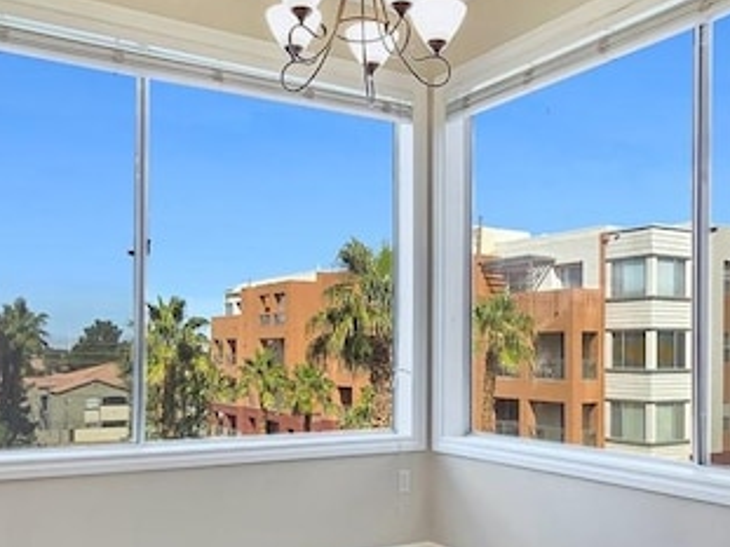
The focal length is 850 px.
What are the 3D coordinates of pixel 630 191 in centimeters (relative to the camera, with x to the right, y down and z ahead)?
(113, -35, 358)

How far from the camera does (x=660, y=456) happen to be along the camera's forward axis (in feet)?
11.0

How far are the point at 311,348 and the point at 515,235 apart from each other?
3.92 ft

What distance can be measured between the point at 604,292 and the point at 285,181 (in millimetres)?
1714

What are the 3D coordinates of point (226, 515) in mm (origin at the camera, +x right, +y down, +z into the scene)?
(-641, 1129, 3978)

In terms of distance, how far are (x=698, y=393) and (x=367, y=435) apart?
1791 millimetres

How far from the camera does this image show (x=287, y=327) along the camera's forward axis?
4368 mm

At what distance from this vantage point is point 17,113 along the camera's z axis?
3.76m

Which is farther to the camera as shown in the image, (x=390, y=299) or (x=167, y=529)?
(x=390, y=299)

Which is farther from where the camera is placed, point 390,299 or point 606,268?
point 390,299

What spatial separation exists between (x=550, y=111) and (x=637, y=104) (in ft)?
1.75

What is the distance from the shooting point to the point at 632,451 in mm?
3481

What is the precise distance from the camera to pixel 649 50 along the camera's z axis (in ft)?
11.6

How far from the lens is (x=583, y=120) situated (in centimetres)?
386

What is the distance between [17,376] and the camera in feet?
12.2

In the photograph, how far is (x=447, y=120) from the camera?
454cm

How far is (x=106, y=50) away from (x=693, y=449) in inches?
118

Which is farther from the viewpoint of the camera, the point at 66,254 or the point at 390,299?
the point at 390,299

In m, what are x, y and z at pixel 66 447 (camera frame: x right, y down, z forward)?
(-1.29, 0.76, 3.76)

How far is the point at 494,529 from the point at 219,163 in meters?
2.23

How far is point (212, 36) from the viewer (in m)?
4.04
